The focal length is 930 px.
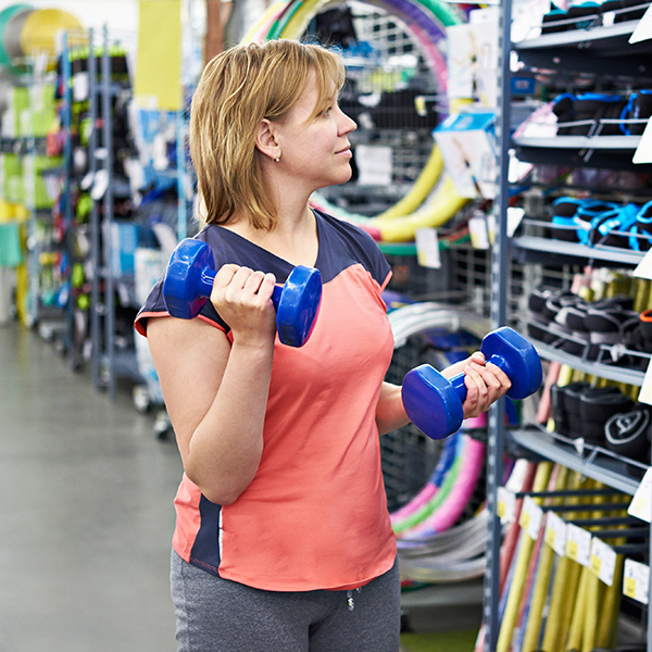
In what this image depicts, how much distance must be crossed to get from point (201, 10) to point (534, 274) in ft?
23.4

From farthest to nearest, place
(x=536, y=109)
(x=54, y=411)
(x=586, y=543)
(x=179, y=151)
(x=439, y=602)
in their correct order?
(x=54, y=411) > (x=179, y=151) > (x=439, y=602) > (x=536, y=109) > (x=586, y=543)

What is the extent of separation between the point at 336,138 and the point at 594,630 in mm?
1550

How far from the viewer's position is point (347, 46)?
13.0 ft

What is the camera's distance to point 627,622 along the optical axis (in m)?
3.12

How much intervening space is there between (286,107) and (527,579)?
69.2 inches

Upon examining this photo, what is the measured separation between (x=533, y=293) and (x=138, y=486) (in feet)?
9.20

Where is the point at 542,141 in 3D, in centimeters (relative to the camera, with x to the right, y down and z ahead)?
(55, -47, 237)

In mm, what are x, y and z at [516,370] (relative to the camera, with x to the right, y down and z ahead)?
(307, 71, 1501)

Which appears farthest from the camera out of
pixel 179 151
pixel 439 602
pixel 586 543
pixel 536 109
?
pixel 179 151

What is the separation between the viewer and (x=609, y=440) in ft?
7.37

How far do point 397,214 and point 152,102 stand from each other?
8.59ft

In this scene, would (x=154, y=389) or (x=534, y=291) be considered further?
(x=154, y=389)

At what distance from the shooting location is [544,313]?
252 cm

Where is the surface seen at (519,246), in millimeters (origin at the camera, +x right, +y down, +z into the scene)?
(524, -216, 2518)

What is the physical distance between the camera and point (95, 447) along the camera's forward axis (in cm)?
545

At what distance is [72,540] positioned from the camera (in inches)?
161

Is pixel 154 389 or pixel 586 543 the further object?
pixel 154 389

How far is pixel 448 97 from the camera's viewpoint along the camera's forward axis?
299cm

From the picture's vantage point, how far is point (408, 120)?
363 cm

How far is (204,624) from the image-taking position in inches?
57.4

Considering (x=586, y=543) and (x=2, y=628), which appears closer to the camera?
(x=586, y=543)

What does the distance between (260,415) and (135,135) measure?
499cm
